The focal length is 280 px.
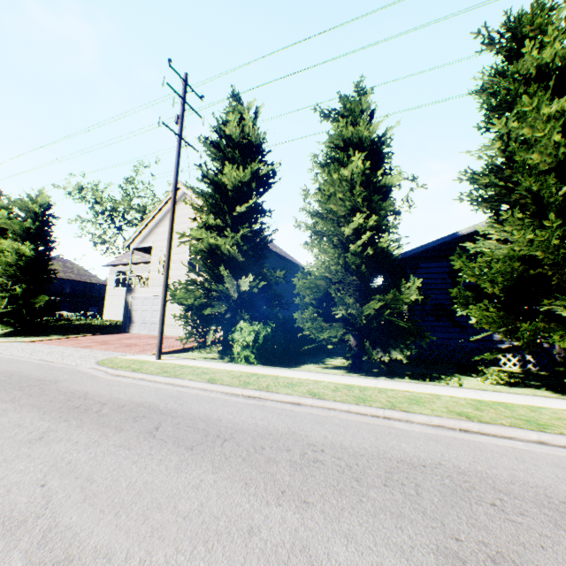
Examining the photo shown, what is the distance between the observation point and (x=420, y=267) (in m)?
12.7

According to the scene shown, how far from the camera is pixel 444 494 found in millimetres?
2627

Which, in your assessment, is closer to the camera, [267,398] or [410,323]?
[267,398]

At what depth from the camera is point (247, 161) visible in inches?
477

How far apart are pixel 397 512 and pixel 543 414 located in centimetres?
457

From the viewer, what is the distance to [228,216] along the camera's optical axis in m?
12.3

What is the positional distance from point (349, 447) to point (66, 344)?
58.0 feet

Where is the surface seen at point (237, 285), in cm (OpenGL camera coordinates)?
(-178, -9, -1105)

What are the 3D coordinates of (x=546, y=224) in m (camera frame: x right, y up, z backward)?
(6.53, 1.46, -7.00)

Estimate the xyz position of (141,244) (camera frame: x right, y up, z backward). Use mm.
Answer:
(-11246, 3048, -22422)

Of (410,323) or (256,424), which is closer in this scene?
(256,424)

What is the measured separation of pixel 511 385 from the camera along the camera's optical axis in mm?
8125

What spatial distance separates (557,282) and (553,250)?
1380 mm

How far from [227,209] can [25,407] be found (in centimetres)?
995

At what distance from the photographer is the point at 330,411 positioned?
5141mm

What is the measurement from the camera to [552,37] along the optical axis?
7.45 metres

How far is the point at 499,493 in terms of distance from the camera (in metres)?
2.68

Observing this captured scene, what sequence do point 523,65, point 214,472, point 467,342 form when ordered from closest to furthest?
point 214,472 < point 523,65 < point 467,342

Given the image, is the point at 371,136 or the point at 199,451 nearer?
the point at 199,451

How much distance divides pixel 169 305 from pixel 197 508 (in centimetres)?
1937

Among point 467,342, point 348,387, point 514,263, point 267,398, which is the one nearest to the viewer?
point 267,398

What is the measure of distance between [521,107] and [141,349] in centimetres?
1655

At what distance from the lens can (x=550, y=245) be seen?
22.5ft
